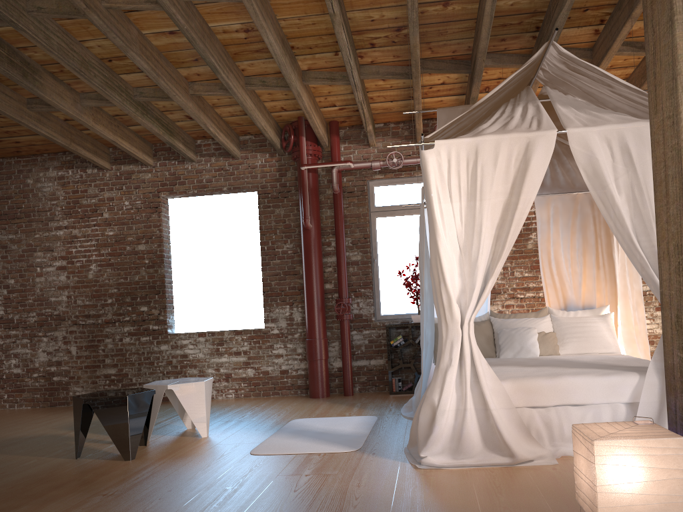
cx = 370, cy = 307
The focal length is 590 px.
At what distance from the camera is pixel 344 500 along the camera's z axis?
315cm

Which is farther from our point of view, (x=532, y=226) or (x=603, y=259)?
(x=532, y=226)

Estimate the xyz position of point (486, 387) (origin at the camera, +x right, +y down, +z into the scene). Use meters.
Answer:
(0.75, 0.52, 3.78)

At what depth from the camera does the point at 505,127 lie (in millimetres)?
3880

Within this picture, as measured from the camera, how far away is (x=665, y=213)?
7.33 feet

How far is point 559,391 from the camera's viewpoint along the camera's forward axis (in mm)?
3887

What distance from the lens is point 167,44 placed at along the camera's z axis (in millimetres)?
5235

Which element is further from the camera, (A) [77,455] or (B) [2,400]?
(B) [2,400]

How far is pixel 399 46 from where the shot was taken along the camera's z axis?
549cm

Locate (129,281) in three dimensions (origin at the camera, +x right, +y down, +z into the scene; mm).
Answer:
(-3173, -331, 7719)

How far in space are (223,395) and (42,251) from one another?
3.13 meters

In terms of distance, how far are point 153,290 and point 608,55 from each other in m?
5.89

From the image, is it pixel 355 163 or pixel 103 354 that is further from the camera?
pixel 103 354

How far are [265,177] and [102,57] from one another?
250 centimetres

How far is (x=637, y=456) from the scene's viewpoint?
6.82 ft

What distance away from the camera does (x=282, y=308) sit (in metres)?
7.51

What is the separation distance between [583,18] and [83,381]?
23.5 feet

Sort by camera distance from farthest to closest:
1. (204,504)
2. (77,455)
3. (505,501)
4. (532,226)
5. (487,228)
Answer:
(532,226) > (77,455) > (487,228) > (204,504) > (505,501)

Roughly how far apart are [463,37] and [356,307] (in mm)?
3366

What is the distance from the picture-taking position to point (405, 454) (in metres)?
4.09

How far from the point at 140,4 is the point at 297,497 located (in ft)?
12.4

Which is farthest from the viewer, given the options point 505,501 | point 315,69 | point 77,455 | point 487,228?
point 315,69

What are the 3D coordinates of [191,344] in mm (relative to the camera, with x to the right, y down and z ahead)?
(-2327, 486, 7626)
